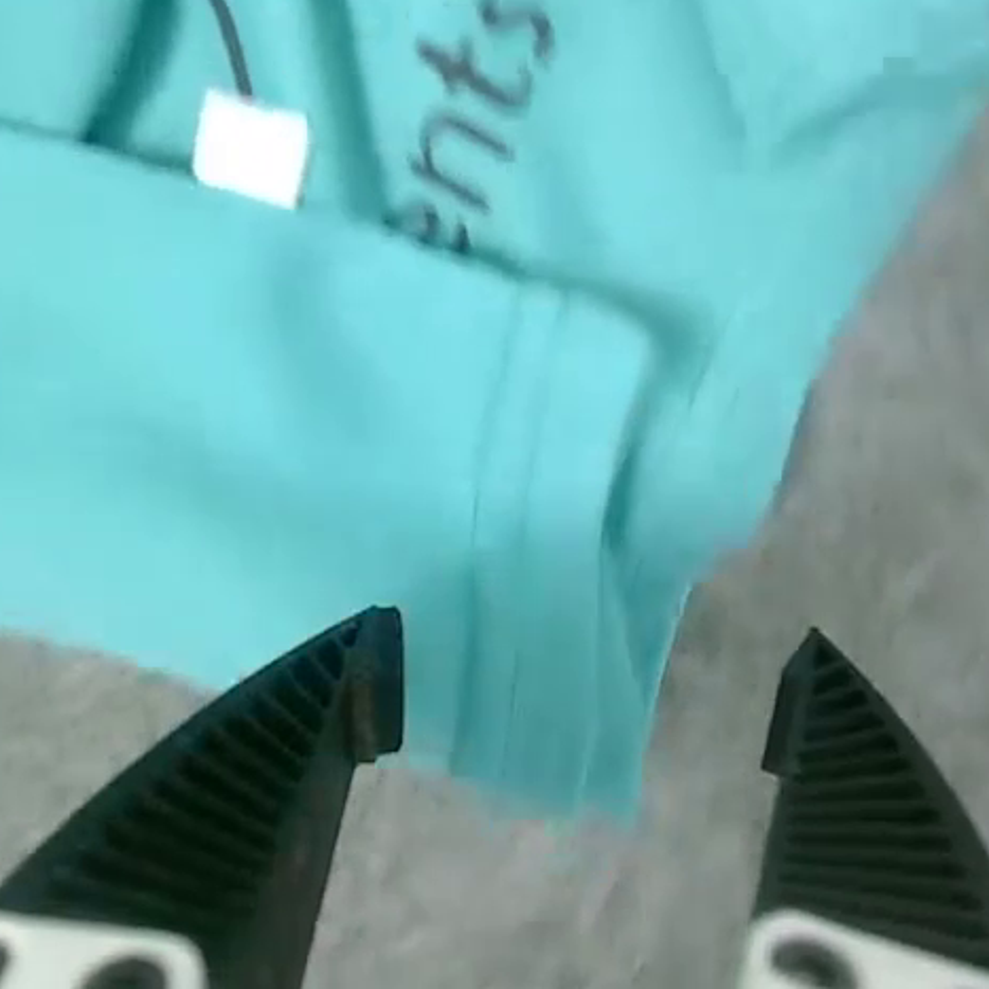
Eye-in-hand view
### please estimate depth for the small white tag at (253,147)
~13.8 centimeters.

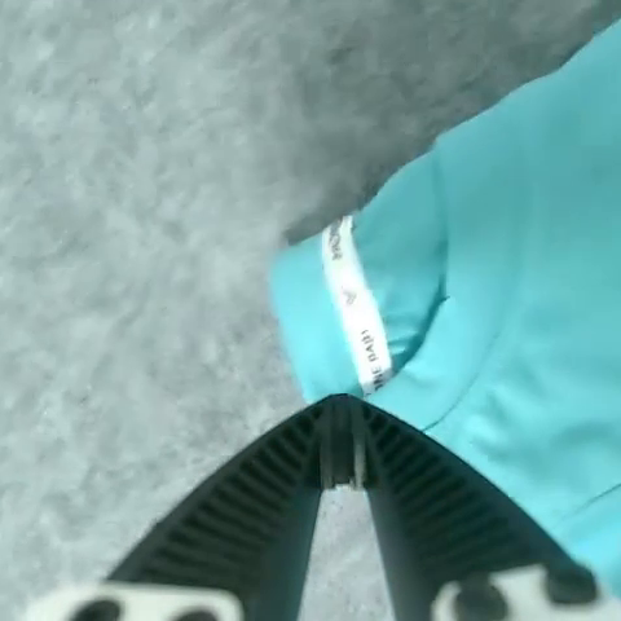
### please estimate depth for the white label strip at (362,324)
~17.6 centimeters.

